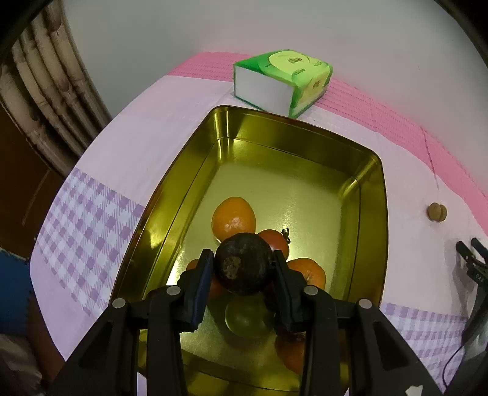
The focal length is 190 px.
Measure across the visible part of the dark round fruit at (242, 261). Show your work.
Physical size ≈ 3.8 cm
Edge pixels: (242, 232), (242, 295)
Apparent size = 295 − 232 = 63 px
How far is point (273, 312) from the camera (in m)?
0.111
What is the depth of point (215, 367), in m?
0.114
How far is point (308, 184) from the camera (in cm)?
18.6
